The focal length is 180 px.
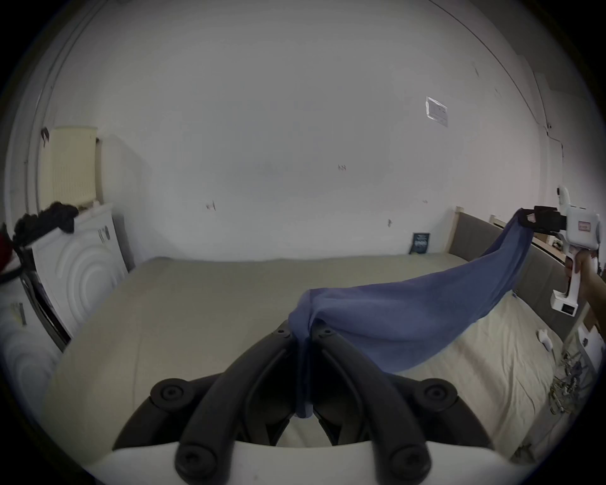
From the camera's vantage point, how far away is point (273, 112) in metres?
0.668

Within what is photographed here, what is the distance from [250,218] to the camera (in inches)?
32.96

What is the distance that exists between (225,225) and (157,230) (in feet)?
1.393

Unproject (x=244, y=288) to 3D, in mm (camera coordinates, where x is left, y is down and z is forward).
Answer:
(216, 169, 628)

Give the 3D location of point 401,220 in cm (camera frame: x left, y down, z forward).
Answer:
(-59.1, -13.4, 97.6)

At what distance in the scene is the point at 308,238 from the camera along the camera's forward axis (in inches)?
36.27

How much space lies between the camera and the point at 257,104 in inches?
25.23

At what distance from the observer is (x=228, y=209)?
0.805 metres

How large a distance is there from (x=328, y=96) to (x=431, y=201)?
889 millimetres

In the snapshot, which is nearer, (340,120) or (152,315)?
(152,315)

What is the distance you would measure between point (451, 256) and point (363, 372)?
1323 millimetres

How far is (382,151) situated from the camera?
803mm

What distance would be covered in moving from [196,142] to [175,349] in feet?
2.739

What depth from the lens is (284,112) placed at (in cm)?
67.6

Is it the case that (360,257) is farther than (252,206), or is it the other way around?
(360,257)

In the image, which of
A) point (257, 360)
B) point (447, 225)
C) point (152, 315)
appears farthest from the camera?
point (447, 225)

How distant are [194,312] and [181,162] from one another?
68.7 centimetres

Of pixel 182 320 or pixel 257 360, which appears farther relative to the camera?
pixel 182 320

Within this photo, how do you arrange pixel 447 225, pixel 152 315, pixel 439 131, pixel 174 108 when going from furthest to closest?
pixel 447 225 > pixel 439 131 > pixel 174 108 > pixel 152 315

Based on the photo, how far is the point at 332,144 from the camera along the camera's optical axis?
2.502ft

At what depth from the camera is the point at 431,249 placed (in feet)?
3.624

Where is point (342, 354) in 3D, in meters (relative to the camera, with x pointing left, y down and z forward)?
(-0.018, 0.051, 0.071)

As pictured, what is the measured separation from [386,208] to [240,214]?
77.6cm
